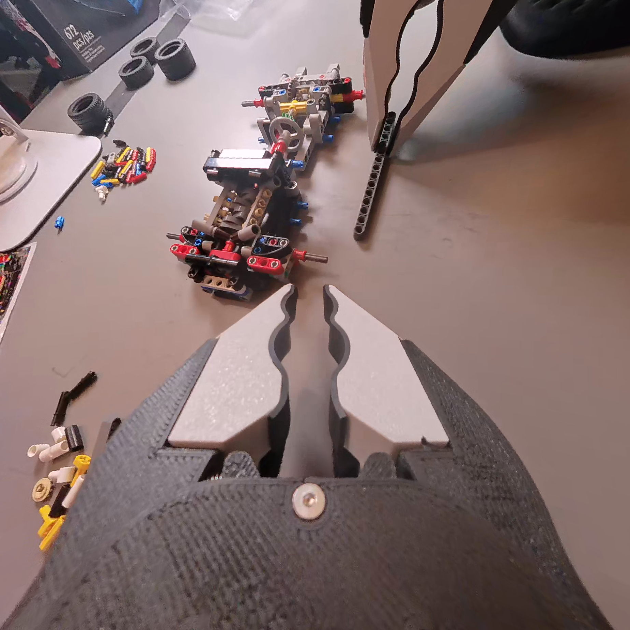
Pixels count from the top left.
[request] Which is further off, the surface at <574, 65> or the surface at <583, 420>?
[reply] The surface at <574, 65>
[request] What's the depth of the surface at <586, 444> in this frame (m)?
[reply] 0.129 m
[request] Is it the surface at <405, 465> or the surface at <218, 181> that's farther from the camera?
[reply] The surface at <218, 181>
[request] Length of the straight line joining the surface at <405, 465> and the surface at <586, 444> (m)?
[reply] 0.127 m
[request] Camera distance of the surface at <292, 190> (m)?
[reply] 0.204 m
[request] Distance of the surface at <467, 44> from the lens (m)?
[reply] 0.159 m
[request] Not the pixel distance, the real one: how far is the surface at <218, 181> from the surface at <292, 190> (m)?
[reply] 0.053 m
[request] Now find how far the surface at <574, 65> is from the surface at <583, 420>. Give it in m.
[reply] 0.266 m
